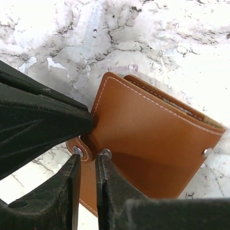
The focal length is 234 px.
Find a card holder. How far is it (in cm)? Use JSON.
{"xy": [149, 139], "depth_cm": 14.8}
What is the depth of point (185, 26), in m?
0.134
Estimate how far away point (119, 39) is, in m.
0.154
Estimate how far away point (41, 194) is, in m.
0.082
